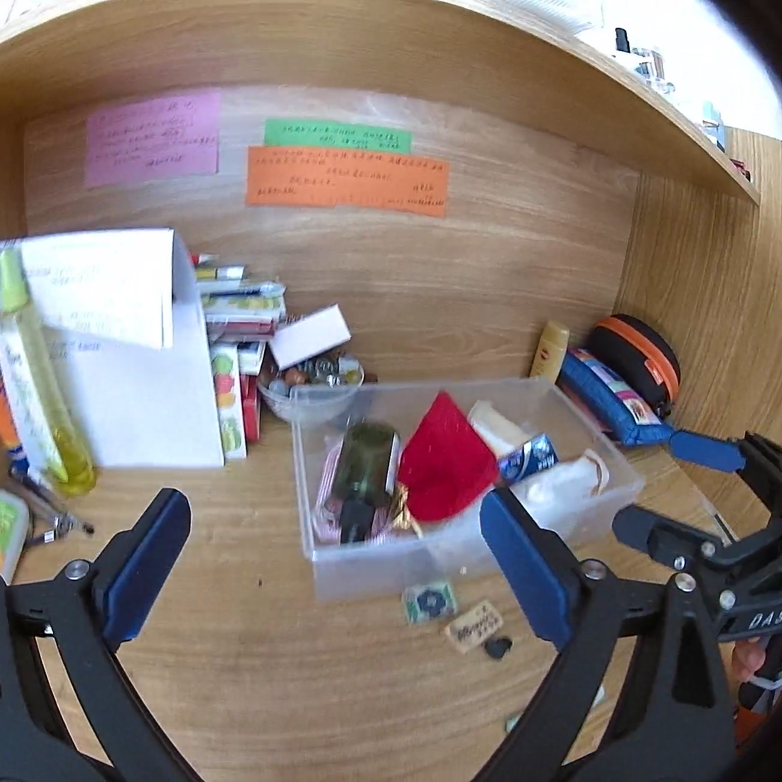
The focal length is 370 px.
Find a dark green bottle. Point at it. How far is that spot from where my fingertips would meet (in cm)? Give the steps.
Where the fingertips would meet: pixel (335, 485), depth ≈ 13.1 cm
Dark green bottle: pixel (364, 479), depth ≈ 23.2 cm
Forward = object depth - fingertip depth = 23.2 - 13.1 = 10.1 cm
Right of the fingertips ≈ 1.9 cm
Down from the fingertips ≈ 2.3 cm
Distance = √(forward² + right² + down²) = √(10.1² + 1.9² + 2.3²) = 10.5 cm
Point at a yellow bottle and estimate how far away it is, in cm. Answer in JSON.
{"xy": [40, 414], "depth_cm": 22.0}
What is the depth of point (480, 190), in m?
0.35
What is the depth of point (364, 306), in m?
0.40
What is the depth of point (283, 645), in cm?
18.7
